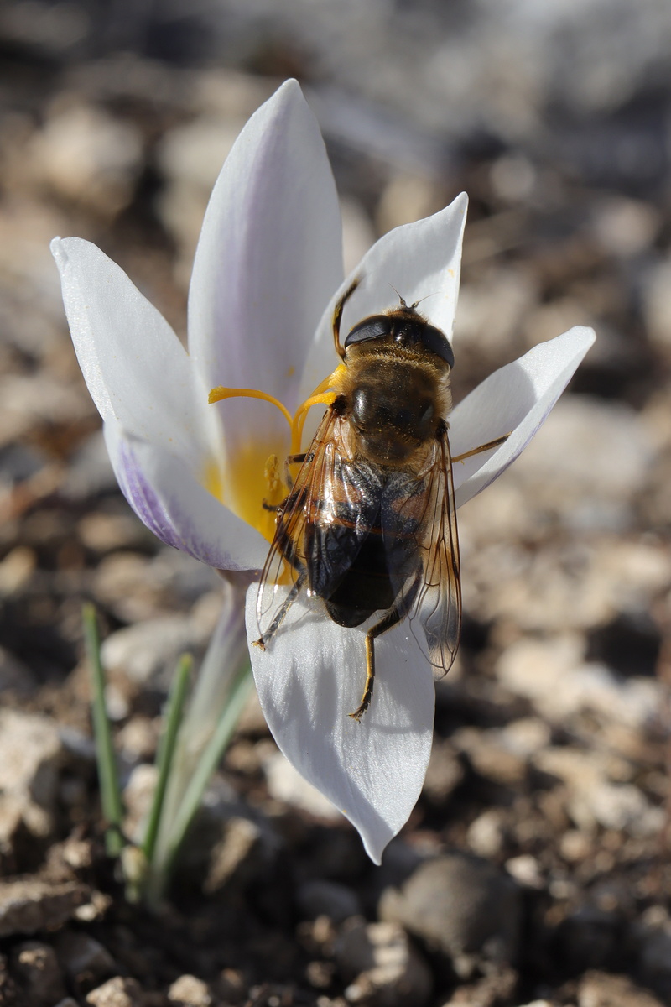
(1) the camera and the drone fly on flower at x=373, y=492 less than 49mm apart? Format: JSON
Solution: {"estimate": false}
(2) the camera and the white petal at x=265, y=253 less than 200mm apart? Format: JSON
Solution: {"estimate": true}
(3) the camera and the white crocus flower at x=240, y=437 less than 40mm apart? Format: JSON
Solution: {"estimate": false}
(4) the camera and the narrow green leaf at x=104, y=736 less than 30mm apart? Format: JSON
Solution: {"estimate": false}
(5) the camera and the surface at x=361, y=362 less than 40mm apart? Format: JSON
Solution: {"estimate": false}
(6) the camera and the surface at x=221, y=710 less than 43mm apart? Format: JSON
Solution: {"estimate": false}
